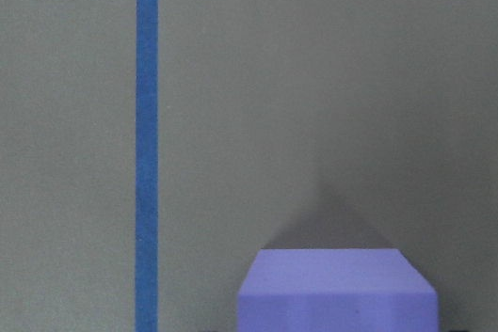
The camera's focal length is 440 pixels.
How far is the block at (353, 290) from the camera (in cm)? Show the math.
Physical span ≈ 6.0 cm
Opposite edges: (239, 290), (434, 290)
Apparent span = 434 - 239 = 195 px
Distance from the camera = focal length * physical span / apparent span = 440 * 6.0 / 195 = 13.5 cm
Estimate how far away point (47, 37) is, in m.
0.208
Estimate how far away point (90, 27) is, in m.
0.208
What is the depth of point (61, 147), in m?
0.203
